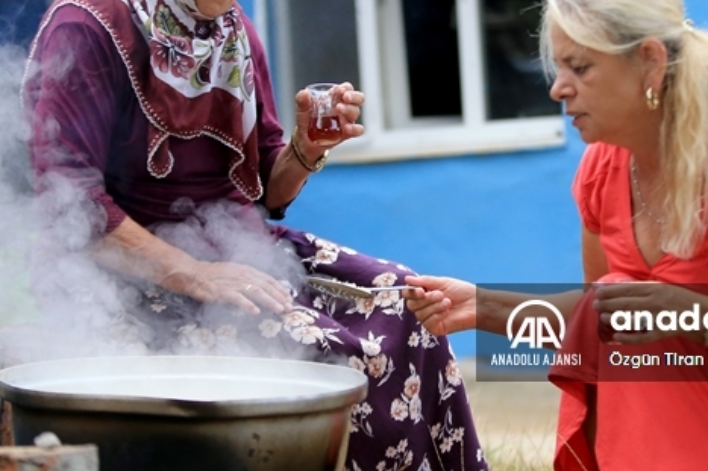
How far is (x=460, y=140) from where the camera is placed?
315 inches

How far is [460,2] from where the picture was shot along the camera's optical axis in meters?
7.94

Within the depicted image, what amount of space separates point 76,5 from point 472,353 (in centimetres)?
479

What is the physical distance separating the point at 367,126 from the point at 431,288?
16.8 feet

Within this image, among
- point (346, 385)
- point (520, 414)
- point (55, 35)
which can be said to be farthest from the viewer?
point (520, 414)

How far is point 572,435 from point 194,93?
1290 mm

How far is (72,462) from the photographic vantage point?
2397 millimetres

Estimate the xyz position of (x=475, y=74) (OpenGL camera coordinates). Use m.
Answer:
(0.67, 0.89, -7.96)

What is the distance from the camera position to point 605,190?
339 cm

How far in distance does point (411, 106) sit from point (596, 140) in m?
5.22

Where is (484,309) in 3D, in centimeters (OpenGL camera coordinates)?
(29, -16, -320)

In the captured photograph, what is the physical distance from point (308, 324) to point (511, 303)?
683 millimetres

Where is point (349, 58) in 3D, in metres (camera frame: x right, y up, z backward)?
(-0.03, 1.04, -8.46)

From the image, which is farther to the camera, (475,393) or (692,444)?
(475,393)

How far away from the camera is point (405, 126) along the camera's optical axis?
8323 millimetres

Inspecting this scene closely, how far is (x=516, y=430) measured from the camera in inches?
244

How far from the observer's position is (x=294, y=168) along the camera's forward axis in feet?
13.0

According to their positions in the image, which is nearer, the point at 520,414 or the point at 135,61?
the point at 135,61

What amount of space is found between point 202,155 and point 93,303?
19.6 inches

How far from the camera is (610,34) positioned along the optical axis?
3.08 m

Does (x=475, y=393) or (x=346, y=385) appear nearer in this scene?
(x=346, y=385)

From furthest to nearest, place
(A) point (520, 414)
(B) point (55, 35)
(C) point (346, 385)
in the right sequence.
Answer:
(A) point (520, 414)
(B) point (55, 35)
(C) point (346, 385)

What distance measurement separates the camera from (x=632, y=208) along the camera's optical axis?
10.9ft
